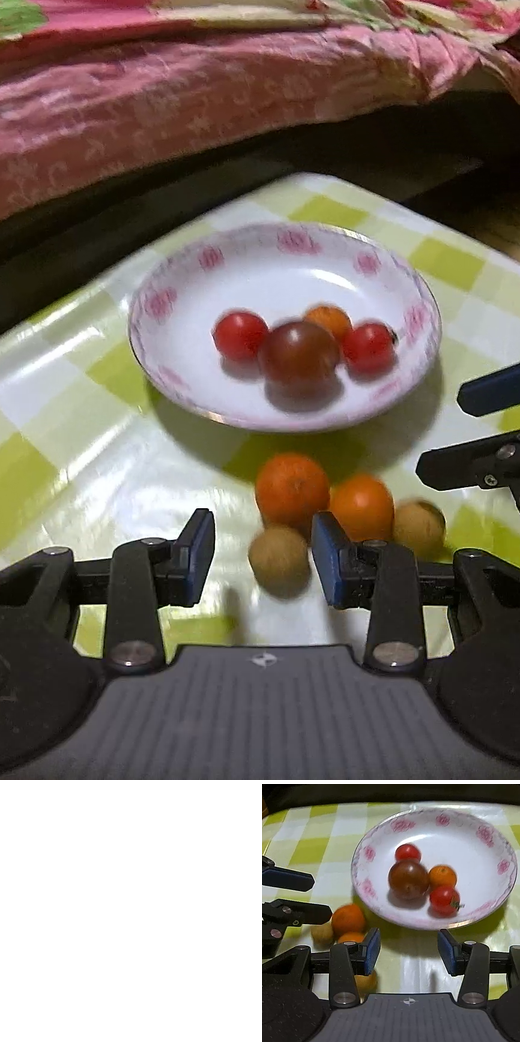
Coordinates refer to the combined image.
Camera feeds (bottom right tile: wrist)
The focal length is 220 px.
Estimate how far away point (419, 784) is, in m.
0.33
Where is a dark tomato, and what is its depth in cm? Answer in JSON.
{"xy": [408, 876], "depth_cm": 20.6}
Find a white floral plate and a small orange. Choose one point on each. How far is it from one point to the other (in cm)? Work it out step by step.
White floral plate: pixel (498, 891), depth ~ 20.7 cm
Small orange: pixel (442, 876), depth ~ 21.7 cm
Difference across the image ~ 5.8 cm
Depth difference = 21.7 - 20.7 = 1.0 cm
Total distance = sqrt(difference across the image**2 + depth difference**2) = sqrt(5.8**2 + 1.0**2) = 5.9 cm
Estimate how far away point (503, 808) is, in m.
0.32
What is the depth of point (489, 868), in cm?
24.0
